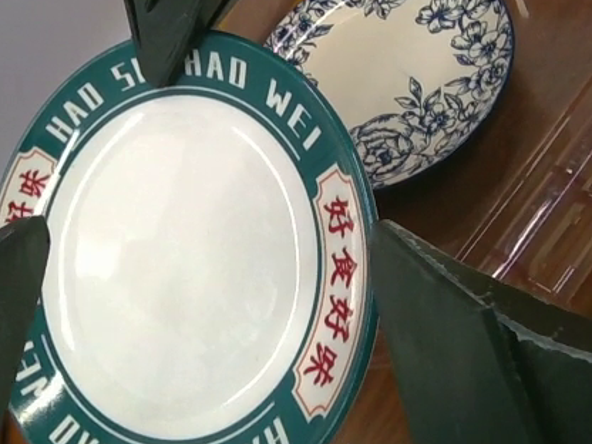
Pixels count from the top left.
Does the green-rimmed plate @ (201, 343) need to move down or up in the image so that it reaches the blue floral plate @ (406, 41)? Up
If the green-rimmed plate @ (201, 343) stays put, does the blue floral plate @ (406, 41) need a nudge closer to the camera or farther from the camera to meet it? Closer
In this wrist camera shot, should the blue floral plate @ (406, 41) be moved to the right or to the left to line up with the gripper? Left
